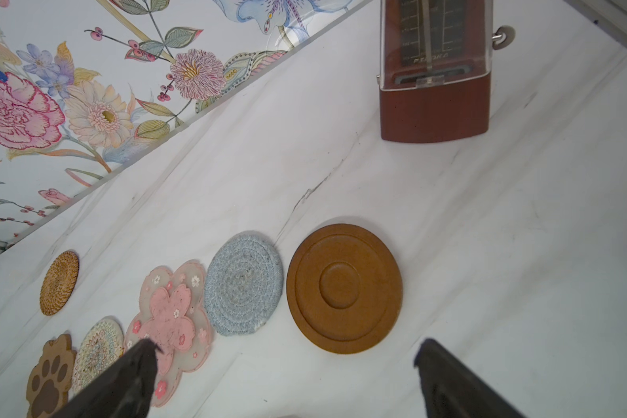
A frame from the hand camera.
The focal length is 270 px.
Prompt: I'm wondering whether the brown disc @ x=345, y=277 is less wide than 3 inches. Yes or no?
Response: no

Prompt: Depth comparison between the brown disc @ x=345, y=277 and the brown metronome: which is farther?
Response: the brown disc

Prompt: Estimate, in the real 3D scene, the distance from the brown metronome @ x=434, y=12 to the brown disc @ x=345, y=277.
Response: 8.0 inches

